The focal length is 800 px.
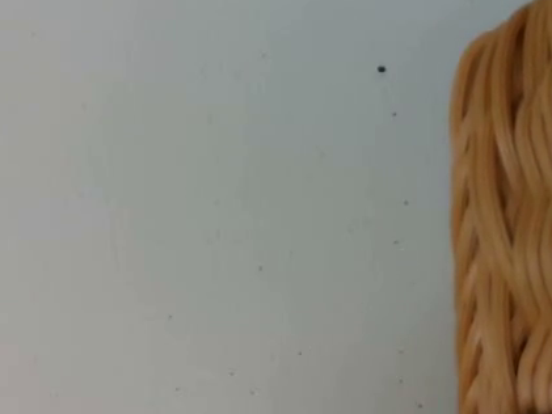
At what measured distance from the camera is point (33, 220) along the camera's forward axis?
19.8cm

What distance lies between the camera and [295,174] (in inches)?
8.80

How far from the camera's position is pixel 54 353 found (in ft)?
0.644

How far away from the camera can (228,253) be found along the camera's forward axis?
21.6cm

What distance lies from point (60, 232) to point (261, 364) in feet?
0.206

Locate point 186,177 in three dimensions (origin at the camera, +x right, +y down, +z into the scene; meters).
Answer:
(-0.024, -0.008, 0.214)

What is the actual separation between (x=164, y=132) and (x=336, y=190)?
5.0 cm

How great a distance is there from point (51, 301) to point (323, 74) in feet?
0.315

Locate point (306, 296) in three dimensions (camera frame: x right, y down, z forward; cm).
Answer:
(0.8, 2.5, 22.0)

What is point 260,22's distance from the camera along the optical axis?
227 mm

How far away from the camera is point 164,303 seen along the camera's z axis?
0.208 metres

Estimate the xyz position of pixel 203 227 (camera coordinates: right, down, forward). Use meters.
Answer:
(-0.019, 0.005, 0.214)

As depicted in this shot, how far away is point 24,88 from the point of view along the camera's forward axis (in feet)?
0.660

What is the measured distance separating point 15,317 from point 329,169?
0.299ft

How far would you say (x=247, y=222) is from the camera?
0.219 m

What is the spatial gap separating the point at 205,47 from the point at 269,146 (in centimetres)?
3.1

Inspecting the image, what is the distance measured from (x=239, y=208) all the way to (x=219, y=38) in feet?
0.154

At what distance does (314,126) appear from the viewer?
8.89 inches
